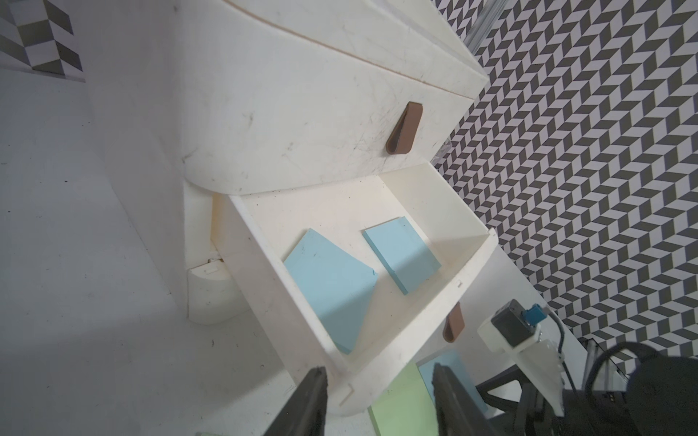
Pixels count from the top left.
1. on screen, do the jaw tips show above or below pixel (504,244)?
below
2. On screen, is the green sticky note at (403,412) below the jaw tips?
yes
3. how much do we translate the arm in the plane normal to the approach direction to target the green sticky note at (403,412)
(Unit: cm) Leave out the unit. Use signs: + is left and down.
[-4, 19]
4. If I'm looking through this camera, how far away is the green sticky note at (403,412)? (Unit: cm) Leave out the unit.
26
